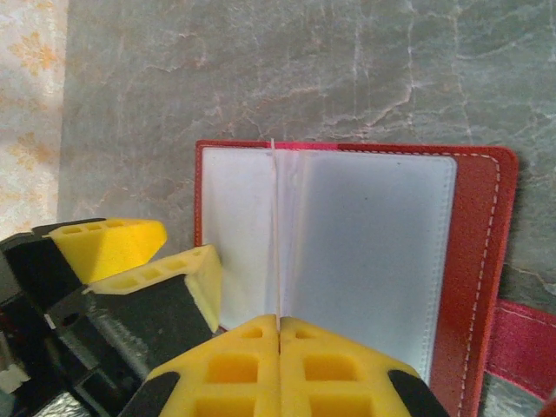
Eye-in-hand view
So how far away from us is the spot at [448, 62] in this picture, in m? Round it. It's roughly 0.10 metres from the lens.
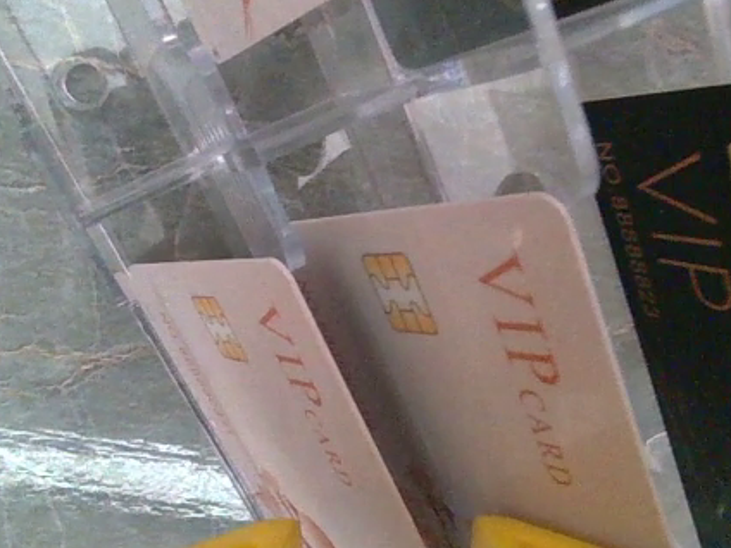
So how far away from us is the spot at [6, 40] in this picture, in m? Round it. It's roughly 0.11 metres from the lens.
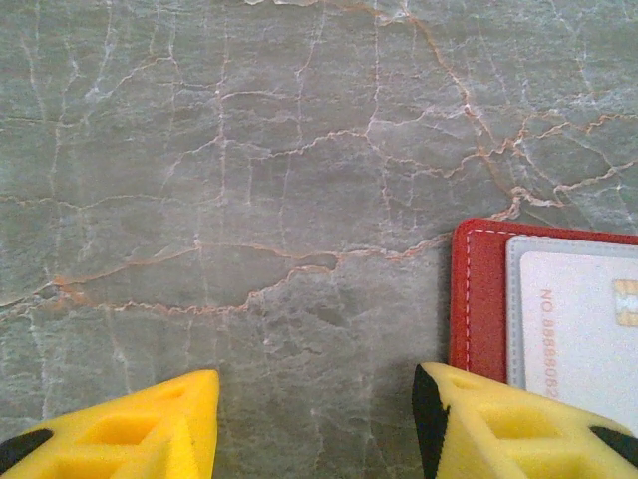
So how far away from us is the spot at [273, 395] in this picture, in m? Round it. It's roughly 0.10 metres from the lens.
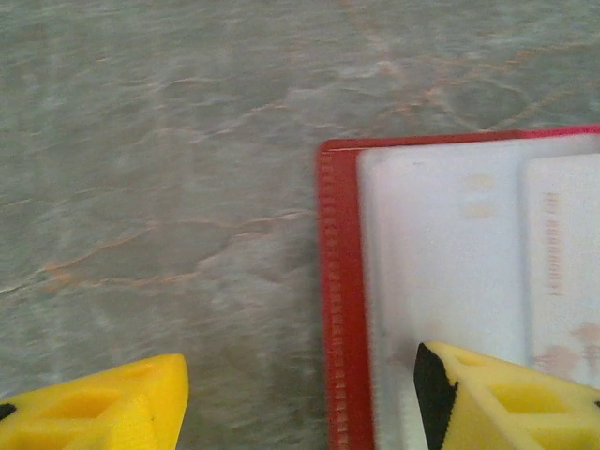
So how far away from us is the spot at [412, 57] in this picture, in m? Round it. It's roughly 0.11 metres from the lens.
